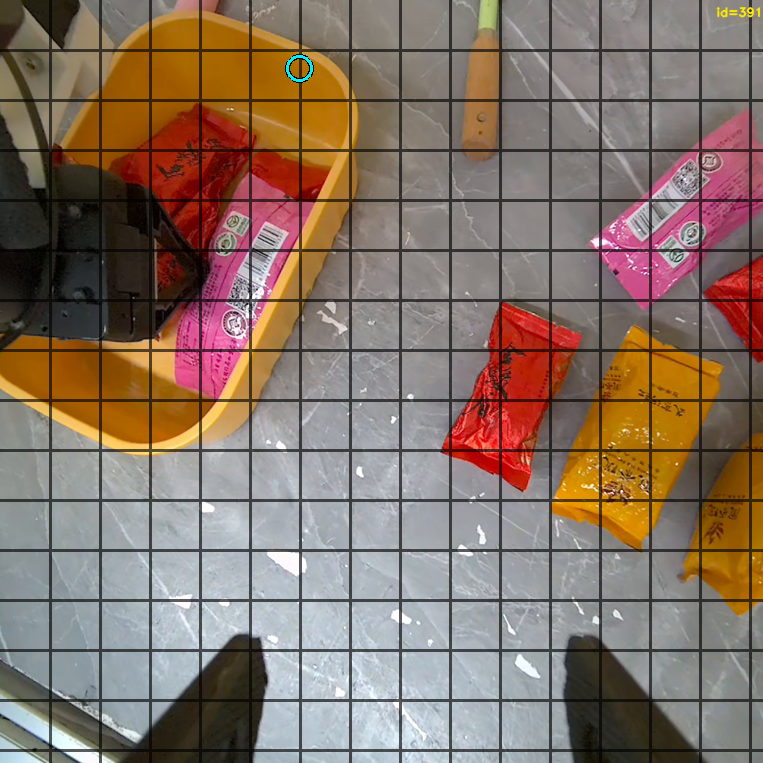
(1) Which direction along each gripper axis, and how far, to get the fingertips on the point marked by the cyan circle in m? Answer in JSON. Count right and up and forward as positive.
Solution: {"right_m": -0.067, "up_m": 0.124, "forward_m": 0.286}
